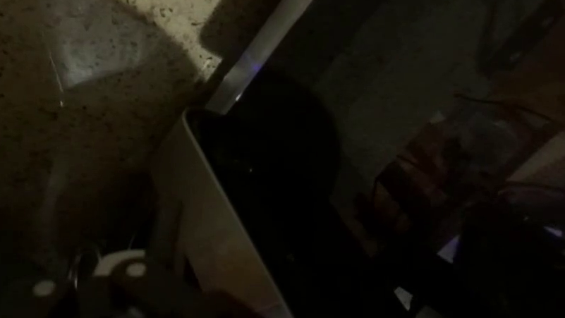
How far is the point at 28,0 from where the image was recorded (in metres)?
0.23

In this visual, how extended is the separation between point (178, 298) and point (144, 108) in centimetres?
22.5

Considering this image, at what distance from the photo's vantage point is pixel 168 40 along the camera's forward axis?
0.930 ft

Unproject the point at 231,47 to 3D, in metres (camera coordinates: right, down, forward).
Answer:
(-0.031, -0.067, 0.309)

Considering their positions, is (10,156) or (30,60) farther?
(10,156)

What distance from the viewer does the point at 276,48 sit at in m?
0.31

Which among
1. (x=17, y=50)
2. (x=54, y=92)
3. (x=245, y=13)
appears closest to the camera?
(x=17, y=50)

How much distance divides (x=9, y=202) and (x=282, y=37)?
0.633 feet

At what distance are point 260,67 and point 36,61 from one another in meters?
0.12

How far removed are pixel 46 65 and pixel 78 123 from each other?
4.4 cm

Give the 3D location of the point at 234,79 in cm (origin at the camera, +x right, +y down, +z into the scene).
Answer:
(-3.0, -4.9, 31.6)

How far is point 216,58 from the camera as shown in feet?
1.01

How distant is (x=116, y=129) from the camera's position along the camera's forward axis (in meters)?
0.31

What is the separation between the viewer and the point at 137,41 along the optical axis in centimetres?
27.4

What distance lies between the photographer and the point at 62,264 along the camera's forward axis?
360mm

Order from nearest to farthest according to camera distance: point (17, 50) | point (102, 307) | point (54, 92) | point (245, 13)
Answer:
point (102, 307) → point (17, 50) → point (54, 92) → point (245, 13)

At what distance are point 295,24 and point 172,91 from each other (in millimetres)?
82

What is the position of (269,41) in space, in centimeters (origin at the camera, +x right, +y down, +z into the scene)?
(-0.8, -7.0, 30.8)

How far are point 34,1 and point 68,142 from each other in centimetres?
9.0

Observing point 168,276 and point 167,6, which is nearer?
point 168,276

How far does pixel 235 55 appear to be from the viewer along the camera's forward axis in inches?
12.38

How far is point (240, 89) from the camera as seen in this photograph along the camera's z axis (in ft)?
1.03

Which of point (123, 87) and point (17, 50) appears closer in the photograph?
point (17, 50)
